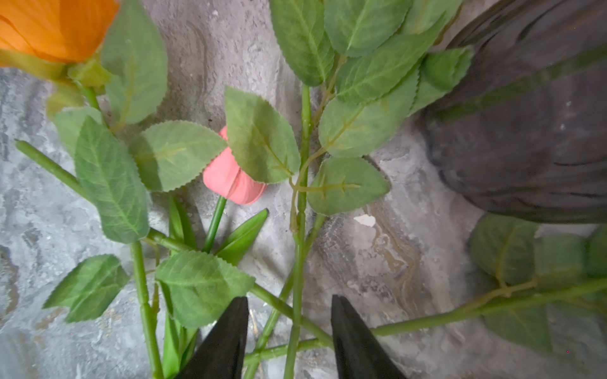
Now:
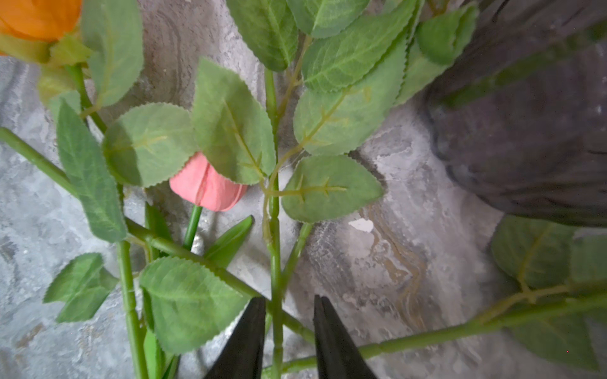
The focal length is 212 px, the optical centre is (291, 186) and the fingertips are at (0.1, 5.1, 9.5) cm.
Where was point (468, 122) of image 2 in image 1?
[457, 134]
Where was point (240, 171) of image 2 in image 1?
[271, 173]
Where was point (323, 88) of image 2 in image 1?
[353, 101]
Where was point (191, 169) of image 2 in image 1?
[227, 166]
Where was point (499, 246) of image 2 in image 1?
[477, 248]
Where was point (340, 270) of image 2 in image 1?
[345, 260]
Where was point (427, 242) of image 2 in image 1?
[421, 236]
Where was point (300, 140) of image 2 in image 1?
[323, 145]
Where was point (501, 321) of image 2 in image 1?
[480, 310]
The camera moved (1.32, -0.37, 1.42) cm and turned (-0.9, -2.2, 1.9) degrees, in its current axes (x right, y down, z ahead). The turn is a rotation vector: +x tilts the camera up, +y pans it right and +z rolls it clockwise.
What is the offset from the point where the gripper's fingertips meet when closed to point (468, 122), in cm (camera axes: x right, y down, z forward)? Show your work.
Same point in image 1: (457, 134)
Lens distortion: small
Without the rotation = (457, 134) rotated by (0.9, 2.2, -1.9) degrees = (469, 123)
Parallax in x = 469 - 468 = 1 px, too small to triangulate
Depth ≈ 8.9 cm
Right of the camera ≈ 7.4 cm
Down from the camera ≈ -2.5 cm
From the fingertips = (right, down, depth) - fingertips = (7.4, -2.5, 8.9) - (0.1, 5.1, 9.5) = (7.3, -7.6, -0.6) cm
Between the fingers? no
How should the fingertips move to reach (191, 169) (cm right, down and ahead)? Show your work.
Same point in image 1: (227, 166)
Lens distortion: small
Without the rotation = (227, 166) rotated by (0.9, 2.2, -1.9) degrees = (235, 165)
Parallax in x = 235 - 191 = 44 px
Pixels from centre = 235 - 291 = -56 px
Depth = (focal length * move right - pixels from centre * move ahead) / parallax = (212 * 1.32 - (-56) * 1.42) / 44 = (279.84 - (-79.52)) / 44 = 359.36 / 44 = 8.2 cm
Right of the camera = (x - centre x) * depth / focal length = (191 - 291) * 8.2 / 212 = -3.9 cm
Down from the camera = (y - centre y) * depth / focal length = (169 - 186) * 8.2 / 212 = -0.7 cm
From the fingertips = (right, down, depth) - fingertips = (-3.9, -0.7, 8.2) - (0.1, 5.1, 9.5) = (-4.0, -5.8, -1.3) cm
Between the fingers? no
